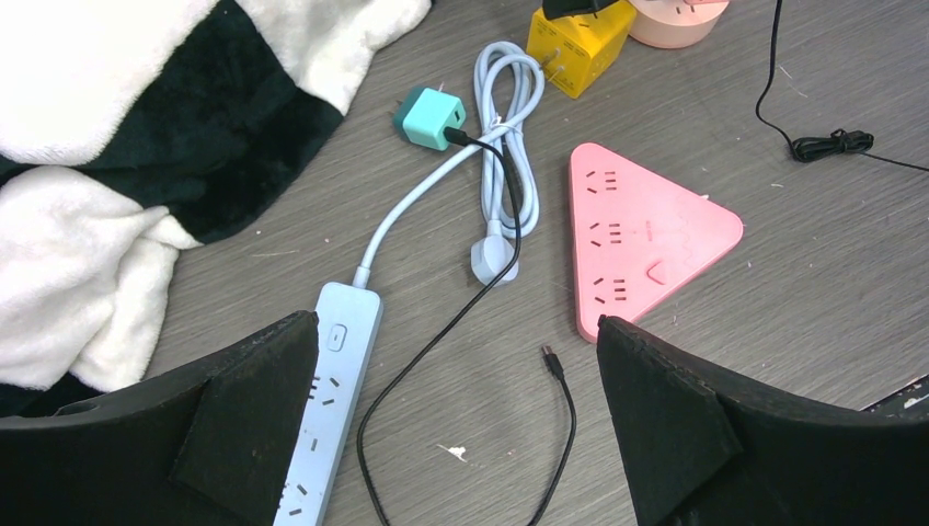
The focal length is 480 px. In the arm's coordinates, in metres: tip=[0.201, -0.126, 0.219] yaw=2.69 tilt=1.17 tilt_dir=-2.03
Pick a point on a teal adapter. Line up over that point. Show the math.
Teal adapter: pixel (431, 112)
Going straight down, the gripper lands at: (458, 374)
Offset right in the image ≈ -0.022 m
Offset up in the image ≈ 0.197 m
Image right, in the arm's axes = (cos(yaw), sin(yaw)) = (cos(2.69), sin(2.69)) = (-0.900, 0.436)
Image up, in the arm's axes = (-sin(yaw), cos(yaw)) = (-0.436, -0.900)
Move = offset right × image right + offset up × image up = -0.022 × (-0.900, 0.436) + 0.197 × (-0.436, -0.900) = (-0.066, -0.187) m
New position = tip + move = (0.201, -0.126) + (-0.066, -0.187) = (0.135, -0.313) m
Distance to move = √((-0.066)² + (-0.187)²) = 0.198 m
Lined up to begin with (within 0.02 m)? 0.198 ≥ 0.02, so no
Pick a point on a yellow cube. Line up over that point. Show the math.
Yellow cube: pixel (575, 43)
Going straight down, the gripper lands at: (458, 374)
Offset right in the image ≈ 0.088 m
Offset up in the image ≈ 0.240 m
Image right, in the arm's axes = (cos(yaw), sin(yaw)) = (cos(2.69), sin(2.69)) = (-0.900, 0.436)
Image up, in the arm's axes = (-sin(yaw), cos(yaw)) = (-0.436, -0.900)
Move = offset right × image right + offset up × image up = 0.088 × (-0.900, 0.436) + 0.240 × (-0.436, -0.900) = (-0.184, -0.178) m
New position = tip + move = (0.201, -0.126) + (-0.184, -0.178) = (0.017, -0.304) m
Distance to move = √((-0.184)² + (-0.178)²) = 0.256 m
Lined up to begin with (within 0.02 m)? 0.256 ≥ 0.02, so no
